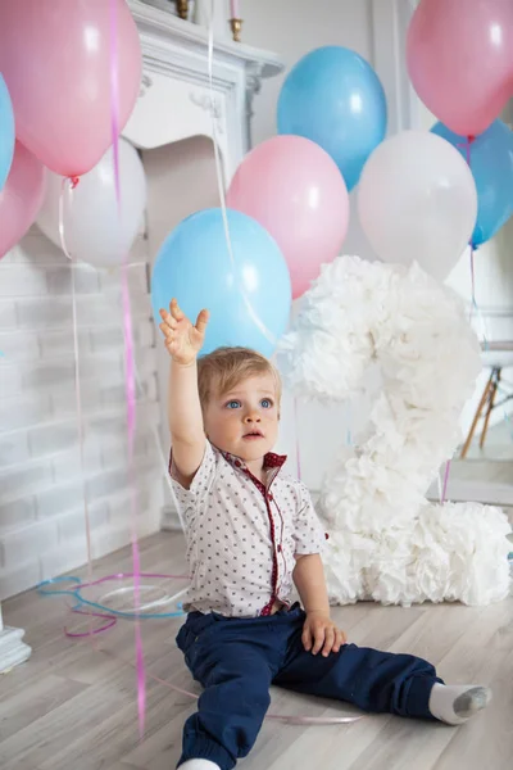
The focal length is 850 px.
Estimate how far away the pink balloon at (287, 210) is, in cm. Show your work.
Endpoints: (255, 148), (333, 258)
True size ≈ 29.6 cm
Size in the image = √((333 - 255)² + (258 - 148)²) = 135 px
Depth = focal length · true size / size in the image = 850 · 29.6 / 135 = 186.4 cm
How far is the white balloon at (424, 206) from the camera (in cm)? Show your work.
Endpoints: (428, 131), (429, 274)
True size ≈ 31.4 cm
Size in the image = √((429 - 428)² + (274 - 131)²) = 143 px
Depth = focal length · true size / size in the image = 850 · 31.4 / 143 = 186.6 cm
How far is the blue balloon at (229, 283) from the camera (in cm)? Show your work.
Endpoints: (208, 208), (208, 353)
True size ≈ 27.0 cm
Size in the image = 353 - 208 = 145 px
Depth = focal length · true size / size in the image = 850 · 27.0 / 145 = 158.3 cm
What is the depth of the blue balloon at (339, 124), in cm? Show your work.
Endpoints: (290, 70), (379, 144)
True size ≈ 27.9 cm
Size in the image = √((379 - 290)² + (144 - 70)²) = 116 px
Depth = focal length · true size / size in the image = 850 · 27.9 / 116 = 204.4 cm
